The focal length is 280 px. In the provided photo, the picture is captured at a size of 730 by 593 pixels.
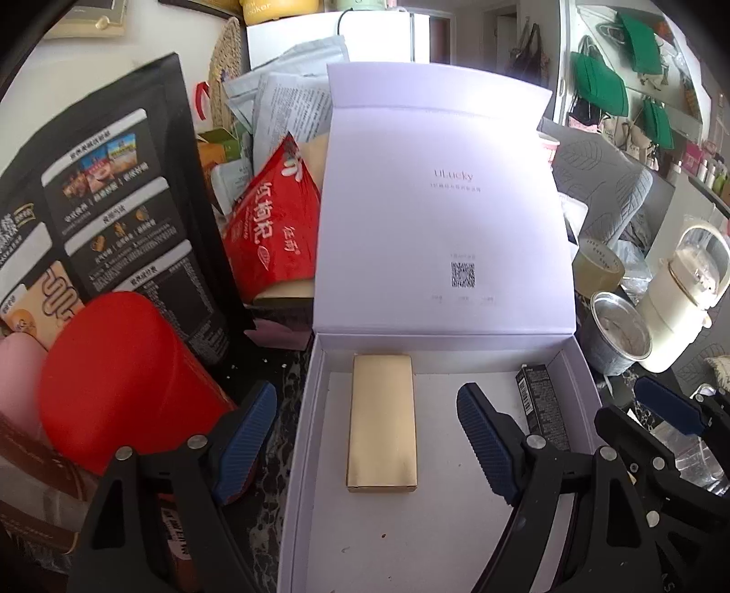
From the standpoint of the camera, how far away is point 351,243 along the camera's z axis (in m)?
0.21

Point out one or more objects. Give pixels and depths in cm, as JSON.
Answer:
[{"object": "open white box", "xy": [563, 374], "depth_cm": 19.9}]

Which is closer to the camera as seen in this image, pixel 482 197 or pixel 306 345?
pixel 482 197

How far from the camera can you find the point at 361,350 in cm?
21.6

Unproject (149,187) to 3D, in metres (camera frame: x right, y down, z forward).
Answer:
(-0.137, -0.078, 0.128)

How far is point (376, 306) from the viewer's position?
0.20 meters

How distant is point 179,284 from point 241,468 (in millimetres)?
150

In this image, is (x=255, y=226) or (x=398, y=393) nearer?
(x=398, y=393)

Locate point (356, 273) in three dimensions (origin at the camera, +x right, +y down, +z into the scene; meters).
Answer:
(-0.005, -0.026, 0.207)

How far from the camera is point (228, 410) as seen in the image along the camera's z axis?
0.522 ft

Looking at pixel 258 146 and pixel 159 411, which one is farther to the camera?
pixel 258 146

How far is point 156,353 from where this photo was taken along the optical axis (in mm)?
98

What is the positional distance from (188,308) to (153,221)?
7.1cm

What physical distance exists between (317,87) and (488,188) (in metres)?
0.23

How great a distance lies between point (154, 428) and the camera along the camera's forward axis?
89 millimetres

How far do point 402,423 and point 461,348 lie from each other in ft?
0.25

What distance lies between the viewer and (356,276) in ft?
0.68

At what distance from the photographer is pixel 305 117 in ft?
0.91
